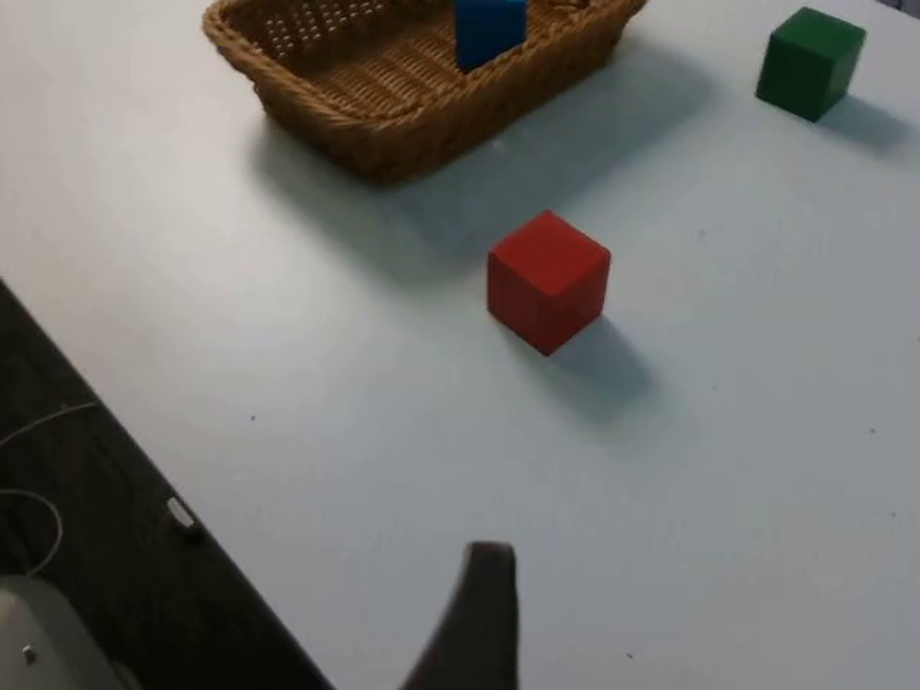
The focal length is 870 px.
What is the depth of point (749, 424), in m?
0.47
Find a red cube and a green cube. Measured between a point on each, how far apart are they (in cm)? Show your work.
Red cube: at (546, 281), depth: about 46.4 cm
Green cube: at (812, 61), depth: about 59.8 cm
Difference across the image: about 25.1 cm
Depth difference = 59.8 - 46.4 = 13.4 cm
Straight-line distance = sqrt(difference across the image^2 + depth difference^2) = sqrt(25.1^2 + 13.4^2) = 28.5 cm
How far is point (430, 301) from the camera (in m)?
0.53
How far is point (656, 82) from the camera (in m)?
0.66
